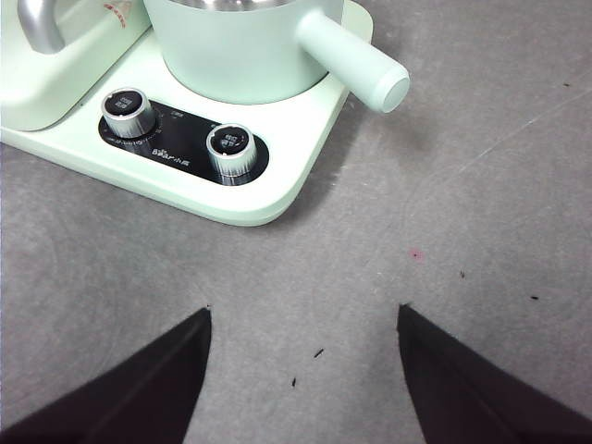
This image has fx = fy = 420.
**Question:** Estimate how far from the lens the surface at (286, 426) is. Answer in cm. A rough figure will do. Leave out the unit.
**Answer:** 27

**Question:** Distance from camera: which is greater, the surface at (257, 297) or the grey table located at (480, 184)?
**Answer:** grey table located at (480, 184)

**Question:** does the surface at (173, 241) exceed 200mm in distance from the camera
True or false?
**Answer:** true

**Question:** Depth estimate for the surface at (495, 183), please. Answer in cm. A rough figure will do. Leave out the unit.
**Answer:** 36

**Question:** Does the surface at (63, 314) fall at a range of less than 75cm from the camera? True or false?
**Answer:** true

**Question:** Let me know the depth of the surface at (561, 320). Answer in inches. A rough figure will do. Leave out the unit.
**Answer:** 12

